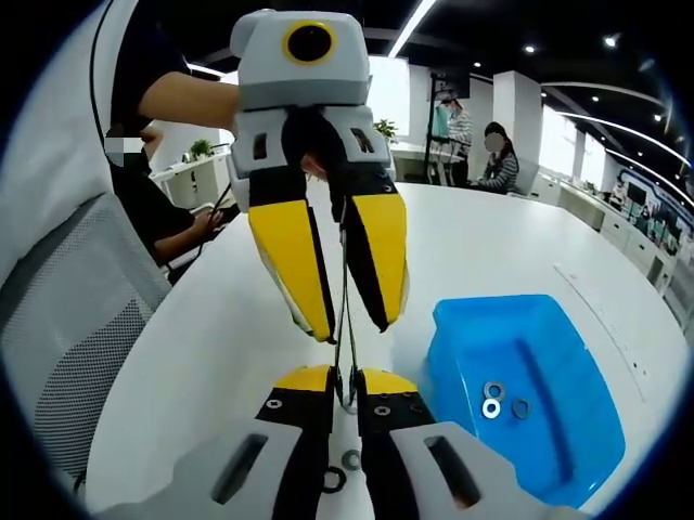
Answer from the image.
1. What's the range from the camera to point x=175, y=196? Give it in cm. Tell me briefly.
It's roughly 255.5 cm from the lens.
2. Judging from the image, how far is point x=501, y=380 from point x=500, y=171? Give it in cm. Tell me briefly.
It's about 205.6 cm.
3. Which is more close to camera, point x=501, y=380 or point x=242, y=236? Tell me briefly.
Point x=501, y=380 is in front.
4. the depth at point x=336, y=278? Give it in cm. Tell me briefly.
That's 25.0 cm.
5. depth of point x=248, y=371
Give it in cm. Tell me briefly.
That's 15.0 cm.
